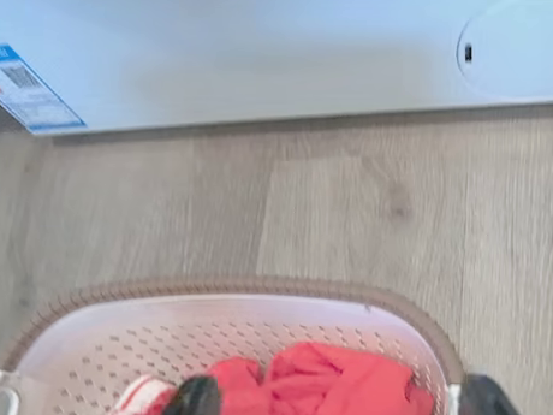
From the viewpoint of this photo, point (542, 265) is 45.8 cm away.
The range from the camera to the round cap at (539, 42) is 43.2 cm.
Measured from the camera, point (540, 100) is 49.2 cm away.
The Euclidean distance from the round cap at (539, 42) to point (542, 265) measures 16.8 cm.
